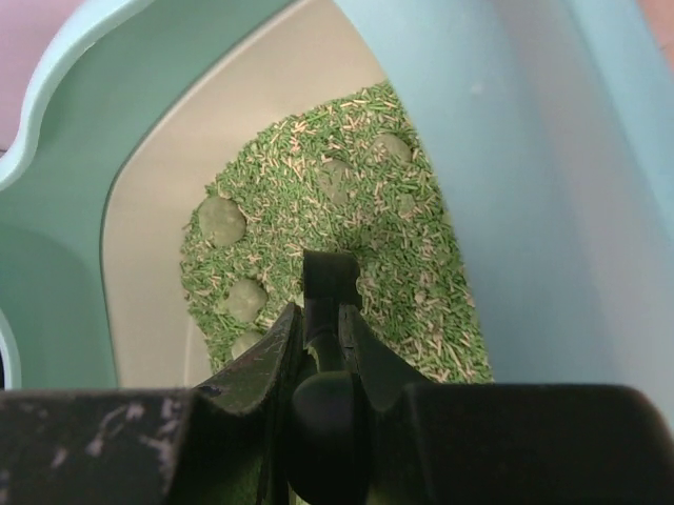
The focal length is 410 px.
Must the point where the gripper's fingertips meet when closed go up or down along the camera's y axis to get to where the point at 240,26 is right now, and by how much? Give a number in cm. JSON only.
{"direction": "up", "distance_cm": 11.5}

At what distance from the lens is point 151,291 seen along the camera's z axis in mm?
309

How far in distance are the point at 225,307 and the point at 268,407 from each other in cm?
25.2

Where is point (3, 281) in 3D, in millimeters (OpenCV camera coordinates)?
(-179, 14, 219)

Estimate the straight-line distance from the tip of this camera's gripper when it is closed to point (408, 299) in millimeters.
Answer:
91

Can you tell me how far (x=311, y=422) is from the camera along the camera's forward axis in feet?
0.254

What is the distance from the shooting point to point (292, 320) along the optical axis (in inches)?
4.91

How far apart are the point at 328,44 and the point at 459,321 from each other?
0.151 m

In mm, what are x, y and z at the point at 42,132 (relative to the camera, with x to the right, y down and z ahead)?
(-130, -55, 181)

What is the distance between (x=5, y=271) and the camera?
221 mm

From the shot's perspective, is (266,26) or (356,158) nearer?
(266,26)

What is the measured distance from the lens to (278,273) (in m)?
0.288

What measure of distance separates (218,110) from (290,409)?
20.3 cm

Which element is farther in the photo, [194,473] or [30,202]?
[30,202]

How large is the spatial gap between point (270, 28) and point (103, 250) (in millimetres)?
195

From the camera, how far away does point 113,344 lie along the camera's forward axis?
28.2cm

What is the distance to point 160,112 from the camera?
0.224 meters

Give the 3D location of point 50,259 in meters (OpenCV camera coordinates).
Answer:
(-0.175, 0.002, 0.249)

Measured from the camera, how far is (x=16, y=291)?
8.87 inches

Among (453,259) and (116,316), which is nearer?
(453,259)

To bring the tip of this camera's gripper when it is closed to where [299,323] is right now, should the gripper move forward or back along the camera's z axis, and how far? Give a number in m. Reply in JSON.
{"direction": "back", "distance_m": 0.020}

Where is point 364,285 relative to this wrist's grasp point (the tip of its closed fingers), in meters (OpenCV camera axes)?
(0.021, -0.002, 0.103)

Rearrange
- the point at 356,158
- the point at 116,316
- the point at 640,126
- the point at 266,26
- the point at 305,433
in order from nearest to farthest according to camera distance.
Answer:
1. the point at 305,433
2. the point at 640,126
3. the point at 266,26
4. the point at 356,158
5. the point at 116,316

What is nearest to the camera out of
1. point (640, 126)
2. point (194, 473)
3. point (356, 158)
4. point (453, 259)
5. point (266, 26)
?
point (194, 473)

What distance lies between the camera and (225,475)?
50mm

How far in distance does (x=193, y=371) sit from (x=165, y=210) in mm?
126

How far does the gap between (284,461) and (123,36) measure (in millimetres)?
148
